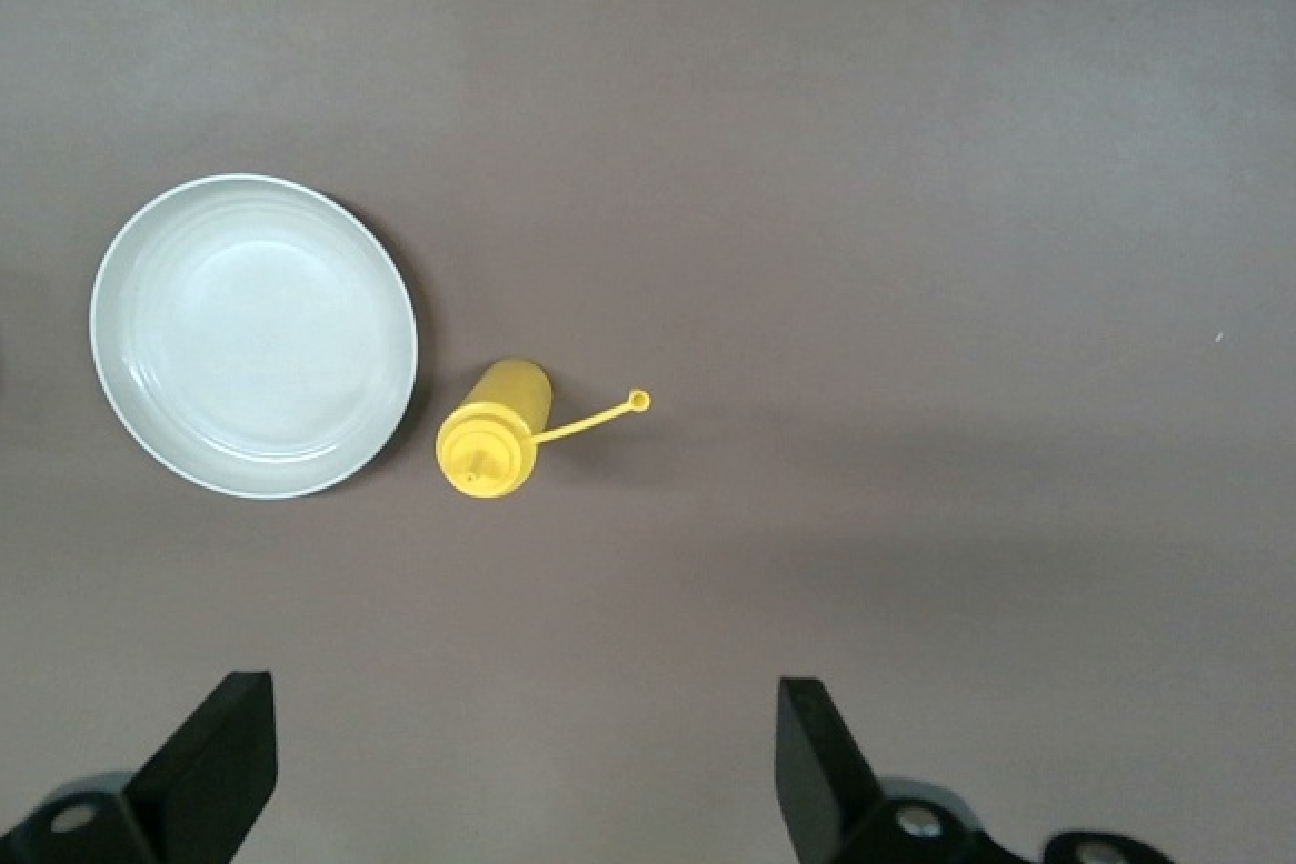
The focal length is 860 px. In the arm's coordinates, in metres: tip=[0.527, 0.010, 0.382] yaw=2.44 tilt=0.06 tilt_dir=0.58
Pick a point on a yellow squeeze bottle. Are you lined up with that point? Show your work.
Yellow squeeze bottle: pixel (487, 438)
Going straight down, the gripper lands at: (570, 423)
Offset right in the image ≈ -0.038 m
Offset up in the image ≈ -0.005 m
Image right, in the arm's axes = (cos(yaw), sin(yaw)) = (cos(2.44), sin(2.44)) = (-0.764, 0.645)
Image up, in the arm's axes = (-sin(yaw), cos(yaw)) = (-0.645, -0.764)
Move = offset right * image right + offset up * image up = -0.038 * (-0.764, 0.645) + (-0.005) * (-0.645, -0.764) = (0.032, -0.021) m
Goal = tip + move = (0.527, 0.010) + (0.032, -0.021) = (0.559, -0.011) m
Distance to move = sqrt(0.032^2 + (-0.021)^2) = 0.038 m
Lined up (within 0.02 m)? 0.038 >= 0.02, so no
